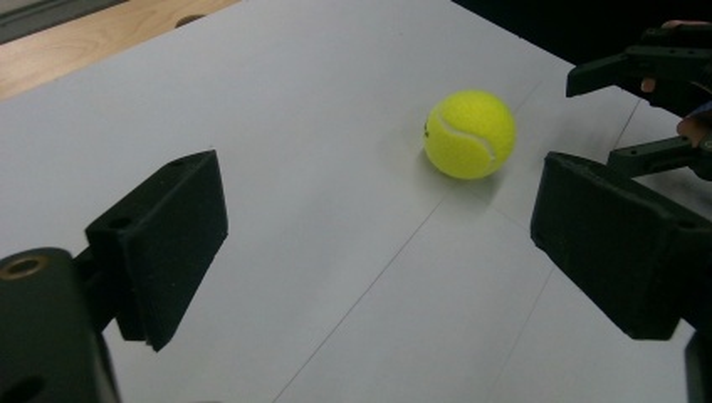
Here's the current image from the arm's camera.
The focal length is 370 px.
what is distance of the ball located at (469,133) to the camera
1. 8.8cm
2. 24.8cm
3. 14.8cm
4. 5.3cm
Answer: 2
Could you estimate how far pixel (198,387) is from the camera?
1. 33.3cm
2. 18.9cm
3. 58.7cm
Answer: 2
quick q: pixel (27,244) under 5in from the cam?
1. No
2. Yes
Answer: 1
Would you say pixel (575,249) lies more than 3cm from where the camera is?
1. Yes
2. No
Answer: 1
